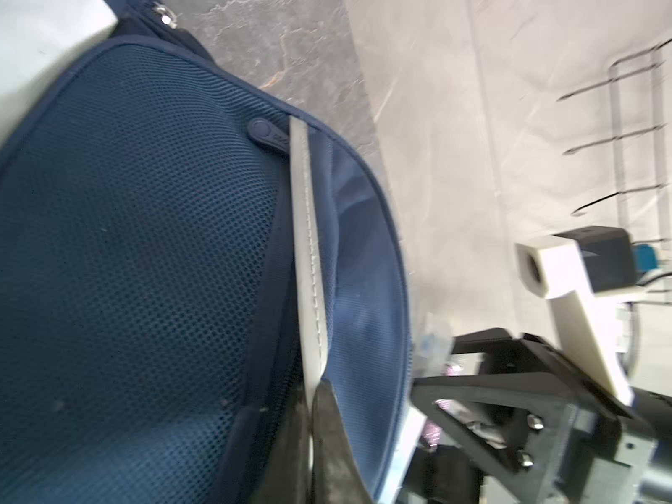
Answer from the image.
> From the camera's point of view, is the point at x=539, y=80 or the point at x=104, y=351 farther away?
the point at x=539, y=80
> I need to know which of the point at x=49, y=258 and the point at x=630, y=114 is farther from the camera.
the point at x=630, y=114
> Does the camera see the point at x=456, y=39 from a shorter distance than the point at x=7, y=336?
nope
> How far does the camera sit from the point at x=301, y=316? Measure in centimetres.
8.8cm
